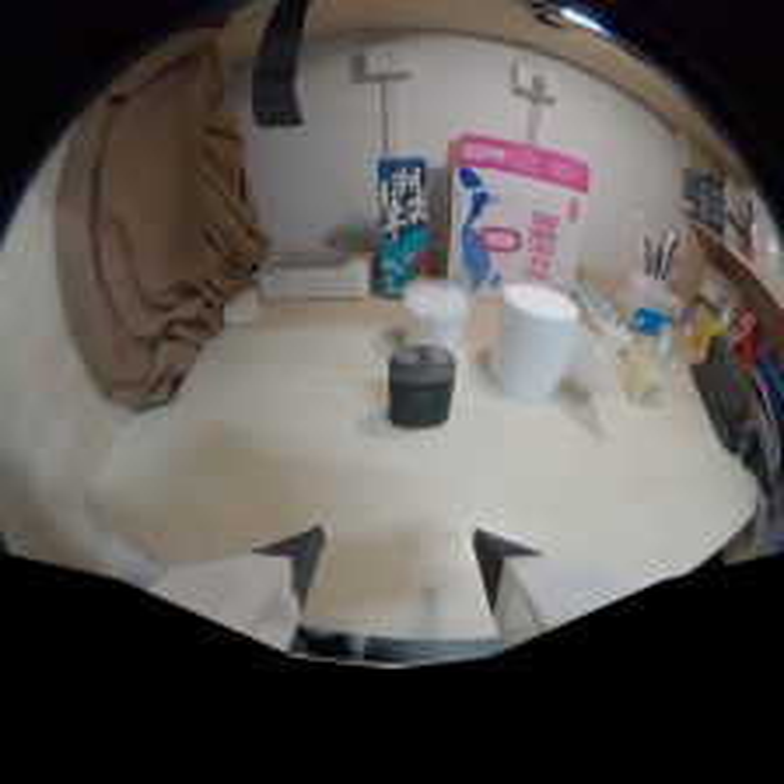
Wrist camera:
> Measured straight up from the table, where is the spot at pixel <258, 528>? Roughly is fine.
0.00 metres.
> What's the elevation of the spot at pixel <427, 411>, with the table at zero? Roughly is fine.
0.03 metres.
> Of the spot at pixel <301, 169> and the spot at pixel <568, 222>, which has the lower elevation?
The spot at pixel <568, 222>.
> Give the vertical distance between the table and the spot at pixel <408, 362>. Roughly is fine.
0.08 metres.
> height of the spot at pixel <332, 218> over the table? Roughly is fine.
0.11 metres.
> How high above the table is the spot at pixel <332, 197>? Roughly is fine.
0.16 metres.
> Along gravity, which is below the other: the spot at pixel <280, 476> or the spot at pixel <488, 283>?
The spot at pixel <280, 476>.
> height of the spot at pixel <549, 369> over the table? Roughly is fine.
0.05 metres.
